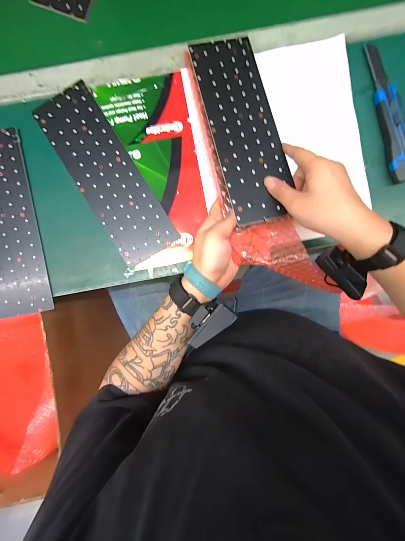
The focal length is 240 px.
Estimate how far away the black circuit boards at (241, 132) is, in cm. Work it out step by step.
Edges: (215, 41), (270, 219)
Actual size ≈ 26.4 cm
Size in the image = √((270 − 215)² + (219 − 41)²) = 186 px
Depth = focal length × actual size / size in the image = 240 × 26.4 / 186 = 34.1 cm
